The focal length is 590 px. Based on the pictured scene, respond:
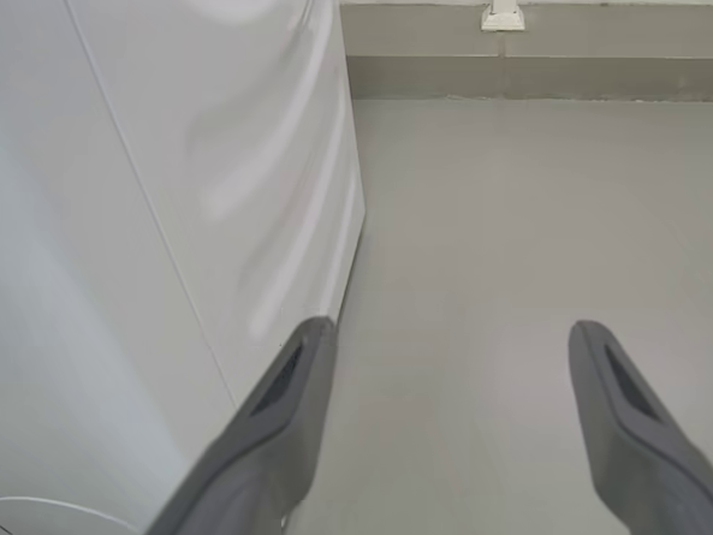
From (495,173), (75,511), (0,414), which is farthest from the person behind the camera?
(495,173)

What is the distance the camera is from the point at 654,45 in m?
0.802

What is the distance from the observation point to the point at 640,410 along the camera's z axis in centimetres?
7.9

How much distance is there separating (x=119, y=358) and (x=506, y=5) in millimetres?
780

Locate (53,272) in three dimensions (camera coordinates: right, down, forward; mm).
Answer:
(-104, 1, 217)

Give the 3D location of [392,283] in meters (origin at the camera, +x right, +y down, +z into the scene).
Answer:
(0.040, 0.016, 0.628)

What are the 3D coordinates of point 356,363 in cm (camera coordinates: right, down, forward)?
(0.2, 8.9, 56.3)

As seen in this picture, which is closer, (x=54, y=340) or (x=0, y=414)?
(x=54, y=340)

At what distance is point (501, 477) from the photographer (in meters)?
0.469

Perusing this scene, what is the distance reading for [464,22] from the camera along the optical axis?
88.3 centimetres

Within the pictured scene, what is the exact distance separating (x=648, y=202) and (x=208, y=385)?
578 millimetres

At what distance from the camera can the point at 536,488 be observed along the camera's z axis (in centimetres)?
45.7

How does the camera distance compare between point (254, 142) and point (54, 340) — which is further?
point (254, 142)

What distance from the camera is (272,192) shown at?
1.245 ft

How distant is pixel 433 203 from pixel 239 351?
418 mm

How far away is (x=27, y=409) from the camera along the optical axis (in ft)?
0.965

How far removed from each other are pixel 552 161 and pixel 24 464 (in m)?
0.649

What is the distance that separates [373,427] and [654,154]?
0.528m

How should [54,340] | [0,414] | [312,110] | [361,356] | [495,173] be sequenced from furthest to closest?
[495,173]
[361,356]
[312,110]
[0,414]
[54,340]

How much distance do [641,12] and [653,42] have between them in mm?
108

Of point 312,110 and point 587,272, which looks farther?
point 587,272

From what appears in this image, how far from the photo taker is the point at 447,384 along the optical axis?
0.539 metres

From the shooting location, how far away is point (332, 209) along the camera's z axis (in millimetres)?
520
